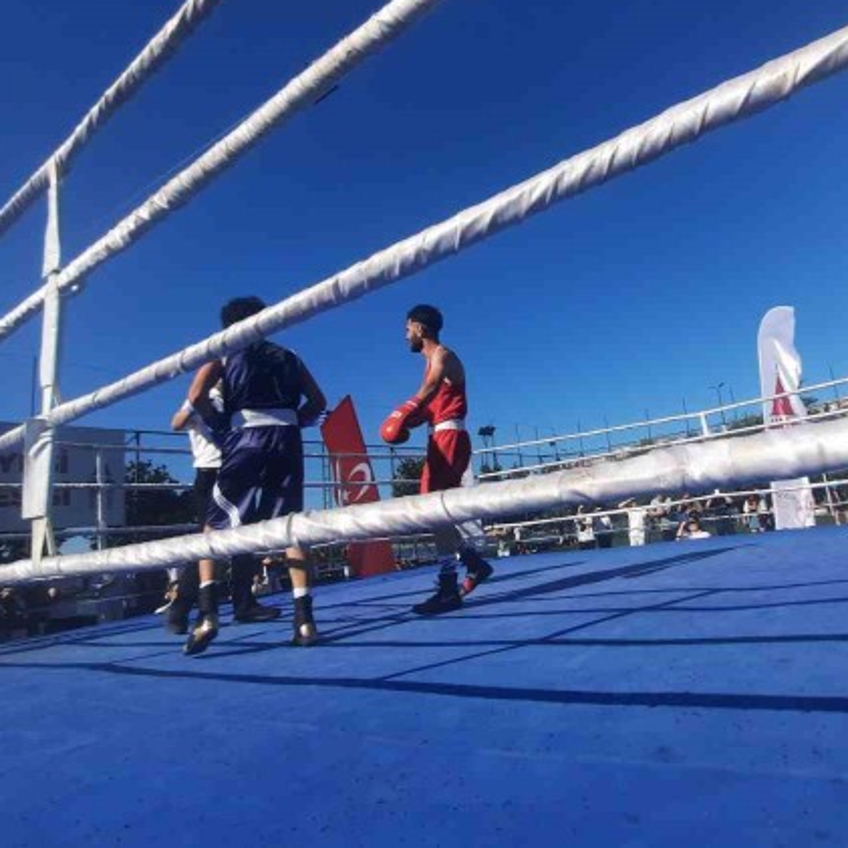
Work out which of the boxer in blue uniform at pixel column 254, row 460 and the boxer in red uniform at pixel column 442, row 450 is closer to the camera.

The boxer in blue uniform

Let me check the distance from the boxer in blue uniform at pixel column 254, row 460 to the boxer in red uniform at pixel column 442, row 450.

Approximately 3.3 ft

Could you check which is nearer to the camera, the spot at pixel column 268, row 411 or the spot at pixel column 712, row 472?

The spot at pixel column 712, row 472

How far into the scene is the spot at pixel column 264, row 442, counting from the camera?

Approximately 11.7 ft

